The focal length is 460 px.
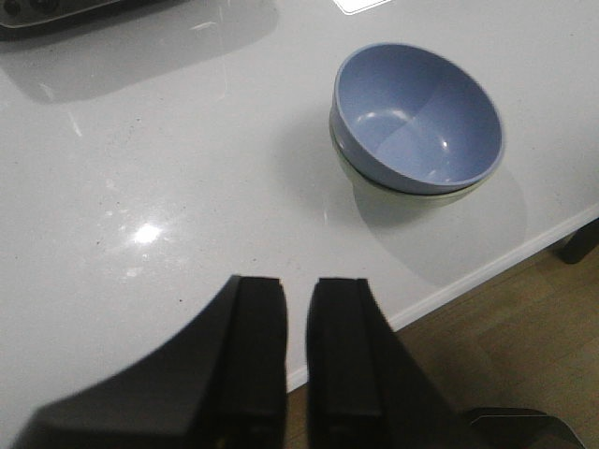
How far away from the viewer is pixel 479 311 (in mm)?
1122

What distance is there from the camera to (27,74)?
46.3 centimetres

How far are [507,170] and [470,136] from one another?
0.058m

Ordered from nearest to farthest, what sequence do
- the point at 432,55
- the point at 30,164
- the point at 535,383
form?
the point at 432,55, the point at 30,164, the point at 535,383

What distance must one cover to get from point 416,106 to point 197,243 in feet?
0.717

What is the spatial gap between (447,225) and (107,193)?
285mm

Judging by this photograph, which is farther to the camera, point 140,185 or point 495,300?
point 495,300

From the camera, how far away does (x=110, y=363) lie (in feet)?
1.051

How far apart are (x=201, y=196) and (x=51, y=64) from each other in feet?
0.762

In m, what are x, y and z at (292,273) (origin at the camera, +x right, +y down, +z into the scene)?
(-0.006, 0.054, 0.353)

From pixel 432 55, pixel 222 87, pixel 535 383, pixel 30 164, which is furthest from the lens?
pixel 535 383

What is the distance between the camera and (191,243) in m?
0.366

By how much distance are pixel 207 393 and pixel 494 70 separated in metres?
0.471

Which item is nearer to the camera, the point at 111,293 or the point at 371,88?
the point at 111,293

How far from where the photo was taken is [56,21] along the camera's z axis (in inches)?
18.44

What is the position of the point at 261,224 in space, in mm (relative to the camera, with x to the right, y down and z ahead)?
(-32, 17, 374)

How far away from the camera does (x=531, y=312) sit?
112.1cm

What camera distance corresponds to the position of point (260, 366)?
0.082m

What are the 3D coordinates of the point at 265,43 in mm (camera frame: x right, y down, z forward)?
(-37, -168, 484)

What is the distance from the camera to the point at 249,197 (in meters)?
0.387

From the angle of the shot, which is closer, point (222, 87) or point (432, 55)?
point (432, 55)

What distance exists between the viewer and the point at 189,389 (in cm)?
6.9

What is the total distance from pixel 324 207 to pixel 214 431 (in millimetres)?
313
